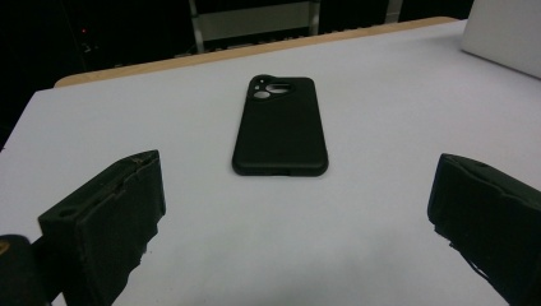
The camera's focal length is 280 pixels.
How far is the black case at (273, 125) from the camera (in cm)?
25.9
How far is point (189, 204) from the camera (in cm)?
20.1
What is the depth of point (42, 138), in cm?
26.9
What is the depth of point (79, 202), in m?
0.06
